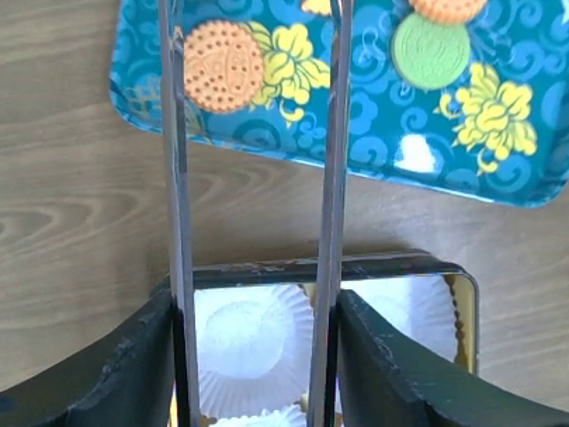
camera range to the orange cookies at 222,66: 298 mm
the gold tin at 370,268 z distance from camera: 286 mm
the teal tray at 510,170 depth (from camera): 334 mm
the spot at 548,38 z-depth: 329 mm
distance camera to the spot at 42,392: 78 mm
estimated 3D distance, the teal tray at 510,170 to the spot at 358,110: 99 mm
